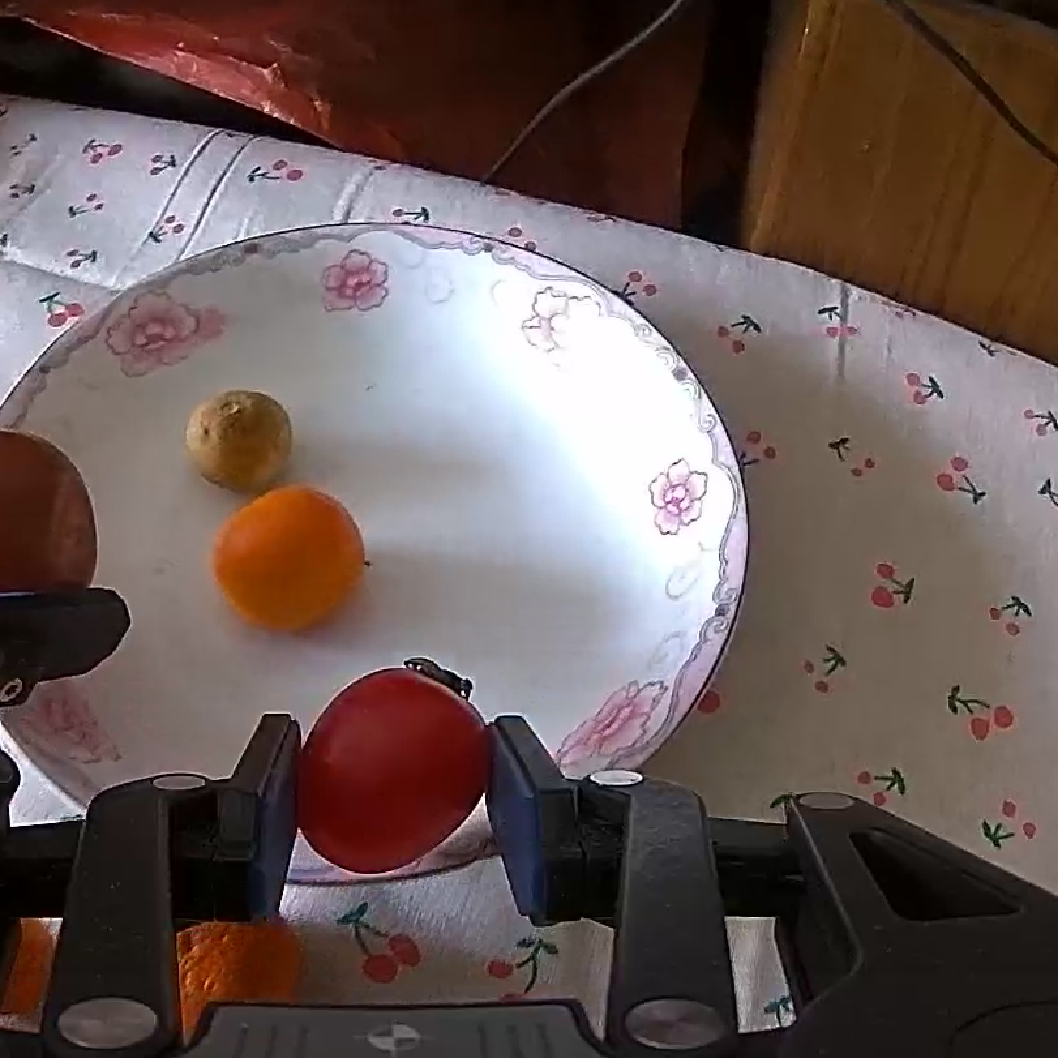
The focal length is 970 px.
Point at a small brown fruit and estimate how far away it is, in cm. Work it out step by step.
Position in the image: (238, 440)
Endpoints: (188, 422), (290, 456)
Apparent span = √((290 − 188)² + (456 − 422)²) = 108 px
Physical span ≈ 2.7 cm
Distance = focal length × physical span ÷ apparent span = 970 × 2.7 ÷ 108 = 24.2 cm
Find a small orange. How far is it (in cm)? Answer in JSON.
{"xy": [288, 556], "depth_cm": 20.9}
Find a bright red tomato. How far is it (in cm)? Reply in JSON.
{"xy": [390, 771], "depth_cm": 13.7}
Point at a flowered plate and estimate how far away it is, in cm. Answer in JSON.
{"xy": [706, 487], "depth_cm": 21.4}
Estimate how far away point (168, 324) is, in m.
0.262
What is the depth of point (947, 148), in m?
0.236
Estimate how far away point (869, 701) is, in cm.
20.8
